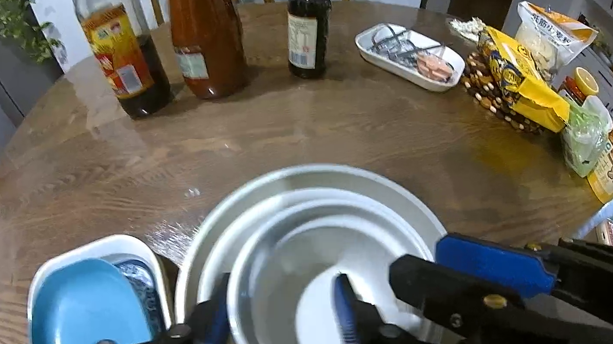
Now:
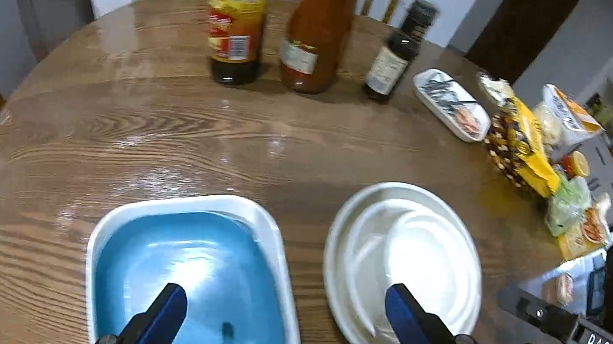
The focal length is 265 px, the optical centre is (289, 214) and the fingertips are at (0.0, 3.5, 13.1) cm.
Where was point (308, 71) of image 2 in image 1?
[206, 74]
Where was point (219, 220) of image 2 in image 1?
[103, 265]
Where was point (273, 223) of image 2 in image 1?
[153, 259]
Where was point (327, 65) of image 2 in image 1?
[225, 60]
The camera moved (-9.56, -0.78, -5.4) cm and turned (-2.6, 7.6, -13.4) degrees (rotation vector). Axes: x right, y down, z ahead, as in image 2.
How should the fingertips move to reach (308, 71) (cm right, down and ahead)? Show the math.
Same point in image 1: (206, 74)
Lens distortion: too large to triangulate
Depth by eye ~ 26.3 cm
Right of the camera ~ 2.1 cm
Down from the camera ~ -15.8 cm
From the fingertips = (right, down, depth) - fingertips = (2.1, -15.8, 26.3) - (0.0, 3.5, 13.1) = (2.1, -19.3, 13.2) cm
Between the fingers? no
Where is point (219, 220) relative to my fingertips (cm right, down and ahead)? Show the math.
Same point in image 1: (103, 265)
Lens distortion: too large to triangulate
Depth by eye ~ 17.8 cm
Right of the camera = (x - centre x) * depth / focal length = (219 - 289) * 17.8 / 265 = -4.7 cm
Down from the camera = (y - centre y) * depth / focal length = (220 - 214) * 17.8 / 265 = 0.4 cm
From the fingertips = (right, down, depth) - fingertips = (-4.7, 0.4, 17.8) - (0.0, 3.5, 13.1) = (-4.7, -3.1, 4.7) cm
Between the fingers? no
